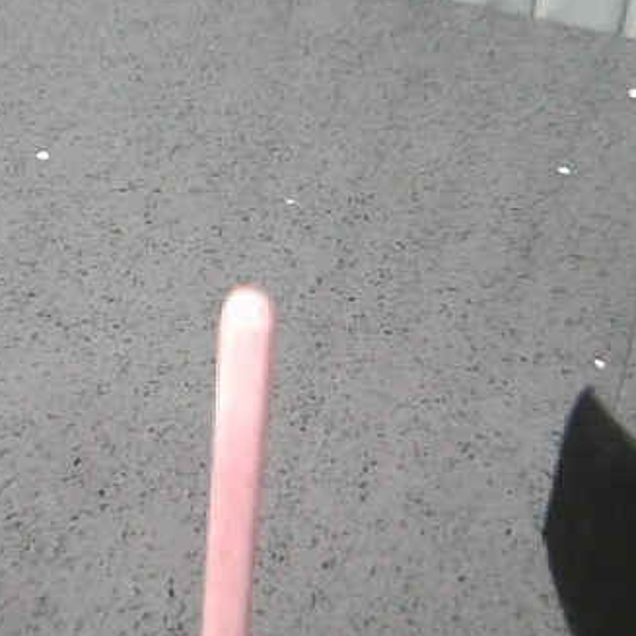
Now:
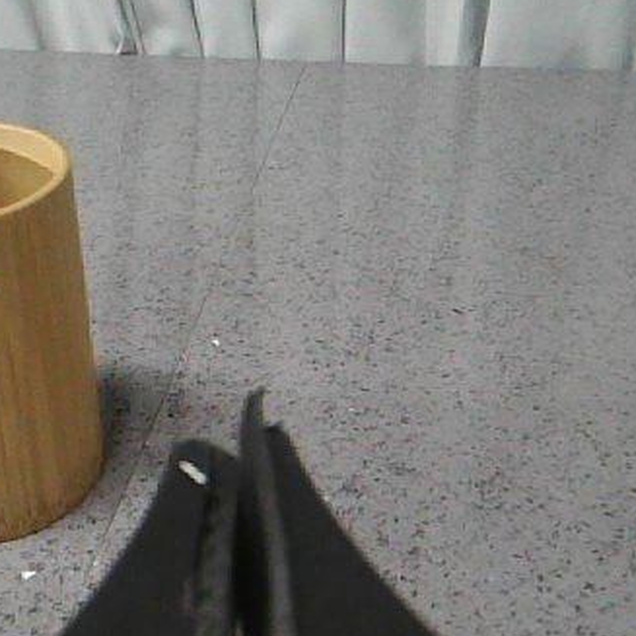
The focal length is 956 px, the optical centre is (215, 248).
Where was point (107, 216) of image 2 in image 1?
[387, 406]
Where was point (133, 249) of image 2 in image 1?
[427, 509]
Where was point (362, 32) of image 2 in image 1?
out of view
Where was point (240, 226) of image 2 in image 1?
hidden
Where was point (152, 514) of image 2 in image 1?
on the gripper
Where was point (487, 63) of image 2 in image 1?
out of view
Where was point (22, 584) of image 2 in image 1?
out of view
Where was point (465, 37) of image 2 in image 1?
out of view
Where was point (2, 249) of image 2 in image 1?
out of view
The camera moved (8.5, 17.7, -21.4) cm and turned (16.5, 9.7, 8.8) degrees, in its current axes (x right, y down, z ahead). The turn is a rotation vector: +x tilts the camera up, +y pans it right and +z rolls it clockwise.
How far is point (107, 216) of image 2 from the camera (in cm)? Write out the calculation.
Match in image 1: (387, 406)
Lens distortion: small
With the camera's turn undone = (387, 406) rotated by (-16.5, -9.7, -8.8) degrees = (277, 686)
Disparity in y = 686 - 216 = 470 px
Pixels from centre = 686 - 248 = 438 px
Depth = (focal length × move down - pixels from centre × move ahead) / disparity = (956 × 17.7 - 438 × (-21.4)) / 470 = (16921.2 - (-9373.2)) / 470 = 26294.4 / 470 = 55.9 cm
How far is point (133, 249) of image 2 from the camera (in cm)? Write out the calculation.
Match in image 1: (427, 509)
Lens distortion: small
With the camera's turn undone = (427, 509) rotated by (-16.5, -9.7, -8.8) degrees = (341, 798)
Disparity in y = 798 - 249 = 549 px
Pixels from centre = 798 - 248 = 550 px
Depth = (focal length × move down - pixels from centre × move ahead) / disparity = (956 × 17.7 - 550 × (-21.4)) / 549 = (16921.2 - (-11770)) / 549 = 28691.2 / 549 = 52.3 cm
